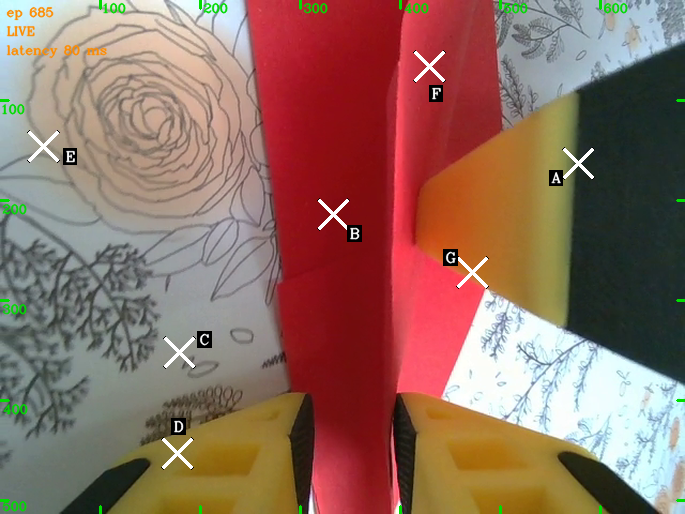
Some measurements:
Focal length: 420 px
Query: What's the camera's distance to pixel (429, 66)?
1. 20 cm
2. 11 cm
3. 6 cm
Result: 2
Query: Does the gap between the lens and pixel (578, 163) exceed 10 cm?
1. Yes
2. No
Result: 2
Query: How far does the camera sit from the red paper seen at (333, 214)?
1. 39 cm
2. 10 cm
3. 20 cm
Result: 2
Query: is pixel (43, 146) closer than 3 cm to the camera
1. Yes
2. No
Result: 2
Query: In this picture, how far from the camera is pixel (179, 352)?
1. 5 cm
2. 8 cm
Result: 2
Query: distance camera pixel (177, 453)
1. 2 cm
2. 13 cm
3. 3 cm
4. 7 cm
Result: 4
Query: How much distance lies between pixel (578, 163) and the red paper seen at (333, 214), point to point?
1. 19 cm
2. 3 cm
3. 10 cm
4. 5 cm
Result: 4
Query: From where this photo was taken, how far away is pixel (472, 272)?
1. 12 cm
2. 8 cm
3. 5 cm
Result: 2
